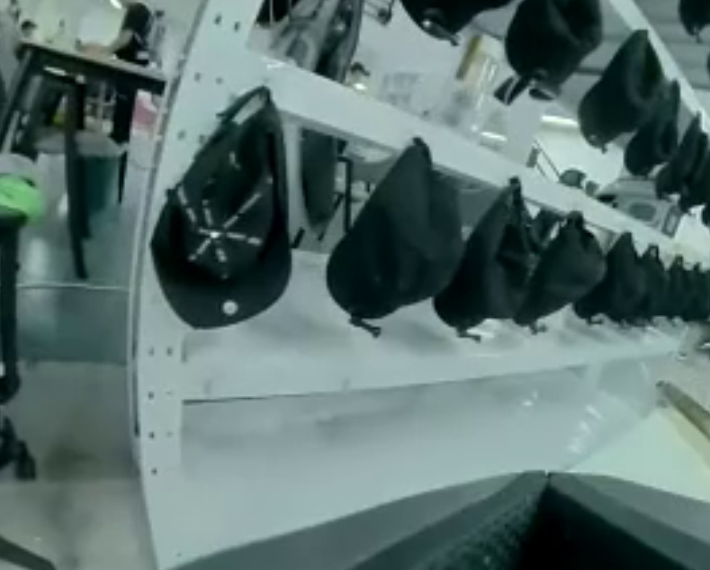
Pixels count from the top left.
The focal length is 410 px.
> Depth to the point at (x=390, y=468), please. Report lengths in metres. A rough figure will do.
The depth of the point at (x=390, y=468) is 1.3 m.
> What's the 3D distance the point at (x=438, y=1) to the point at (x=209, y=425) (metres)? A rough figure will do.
The Euclidean distance from the point at (x=438, y=1) to the point at (x=209, y=425) measures 1.2 m.
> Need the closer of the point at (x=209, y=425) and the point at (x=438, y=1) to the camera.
The nearer to the camera, of the point at (x=209, y=425) and the point at (x=438, y=1), is the point at (x=438, y=1).
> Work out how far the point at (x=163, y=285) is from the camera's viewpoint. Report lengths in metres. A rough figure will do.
The estimated depth of the point at (x=163, y=285) from the camera is 0.4 m.
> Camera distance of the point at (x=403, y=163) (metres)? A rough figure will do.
The camera's distance to the point at (x=403, y=163) comes out to 0.5 m.
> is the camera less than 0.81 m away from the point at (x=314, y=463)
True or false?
false
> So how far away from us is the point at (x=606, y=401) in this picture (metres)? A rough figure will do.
The point at (x=606, y=401) sits 1.8 m from the camera.
